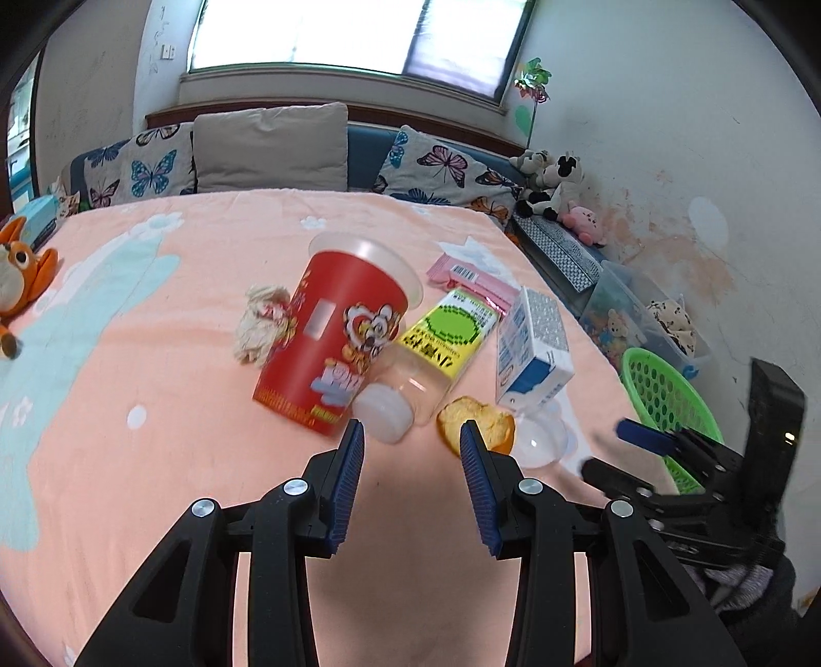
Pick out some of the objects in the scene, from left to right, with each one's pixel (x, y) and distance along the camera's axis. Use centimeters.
- grey cushion: [304, 148], 90.1 cm
- red paper bucket: [351, 298], 18.0 cm
- clear plastic bottle: [412, 376], 21.5 cm
- butterfly print pillow: [418, 168], 106.6 cm
- pink snack package: [448, 273], 34.9 cm
- bread piece: [496, 427], 20.8 cm
- blue white carton: [534, 362], 22.5 cm
- clear plastic cup: [542, 438], 25.2 cm
- clear plastic storage box: [616, 317], 81.4 cm
- green plastic basket: [663, 399], 43.7 cm

